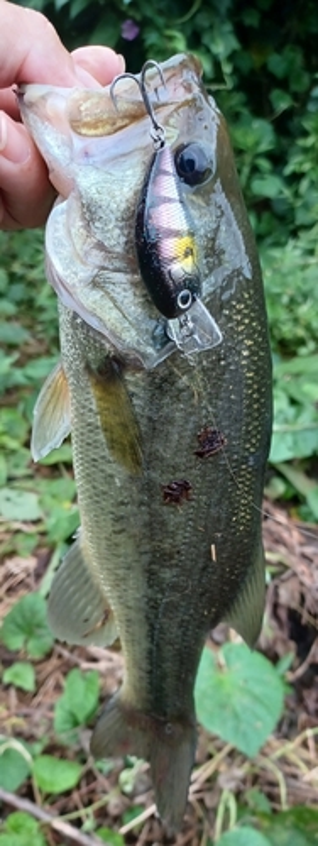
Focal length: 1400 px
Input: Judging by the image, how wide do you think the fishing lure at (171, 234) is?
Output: 1.4 cm
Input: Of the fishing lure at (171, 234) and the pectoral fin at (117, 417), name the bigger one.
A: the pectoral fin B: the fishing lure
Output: B
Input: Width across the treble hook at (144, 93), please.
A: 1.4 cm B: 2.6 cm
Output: A
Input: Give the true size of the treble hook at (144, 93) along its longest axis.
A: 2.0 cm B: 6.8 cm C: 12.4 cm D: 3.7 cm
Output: A
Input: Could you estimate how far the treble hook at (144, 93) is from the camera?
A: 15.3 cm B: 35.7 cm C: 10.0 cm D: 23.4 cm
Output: B
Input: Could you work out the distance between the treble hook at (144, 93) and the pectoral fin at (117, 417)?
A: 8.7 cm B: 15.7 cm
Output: A
